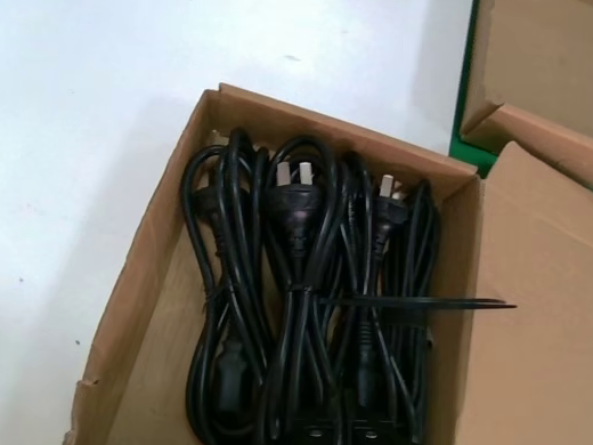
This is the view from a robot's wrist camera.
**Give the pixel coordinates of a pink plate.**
Not in view.

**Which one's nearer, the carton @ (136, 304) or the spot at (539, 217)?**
carton @ (136, 304)

